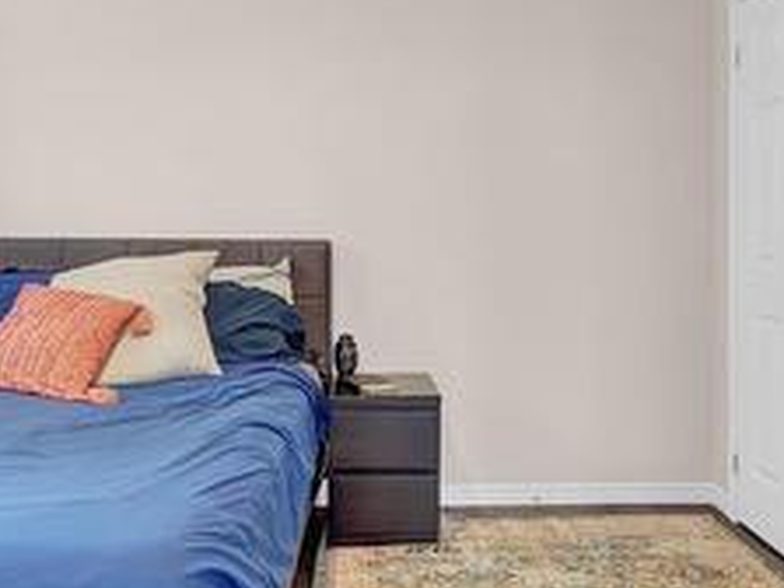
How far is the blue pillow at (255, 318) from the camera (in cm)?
358.4
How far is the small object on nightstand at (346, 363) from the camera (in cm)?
380.1
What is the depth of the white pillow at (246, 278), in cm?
390.9
